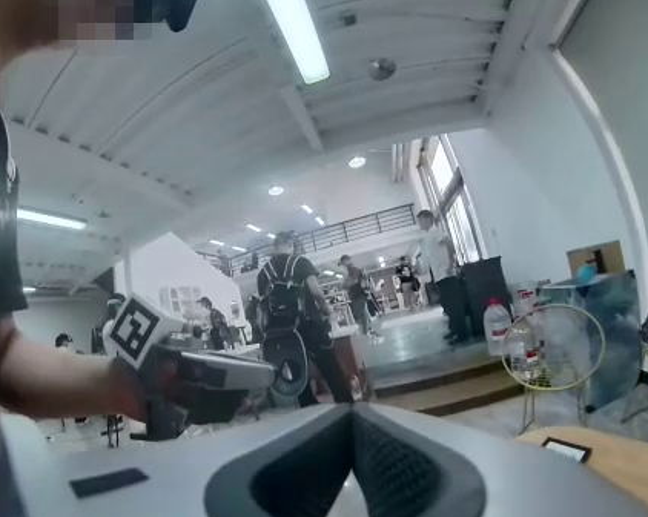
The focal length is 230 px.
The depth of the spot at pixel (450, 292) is 229.3 cm.
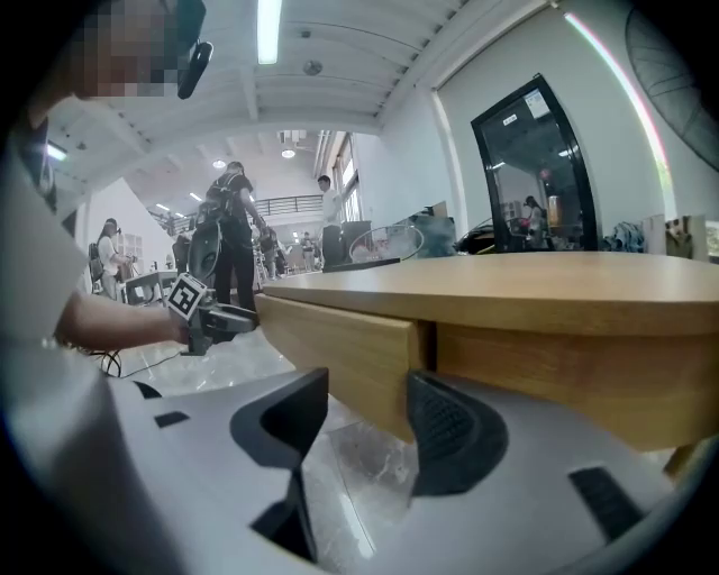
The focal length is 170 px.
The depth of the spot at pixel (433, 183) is 169.0 cm.
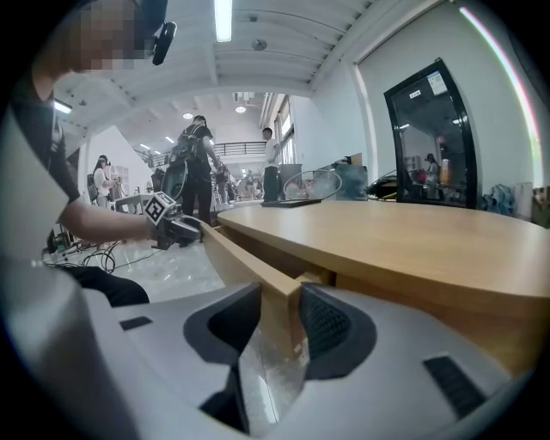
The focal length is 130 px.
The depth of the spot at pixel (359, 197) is 141.9 cm.
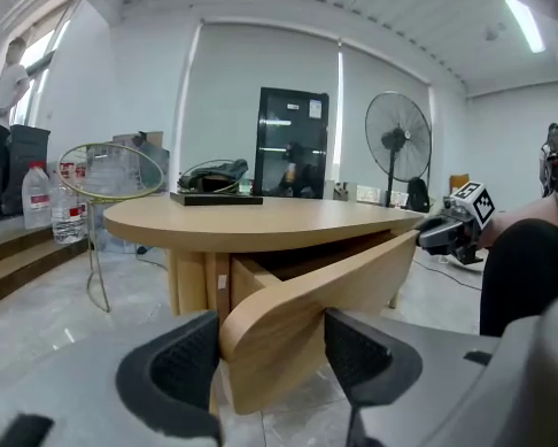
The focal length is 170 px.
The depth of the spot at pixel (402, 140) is 125.2 cm.
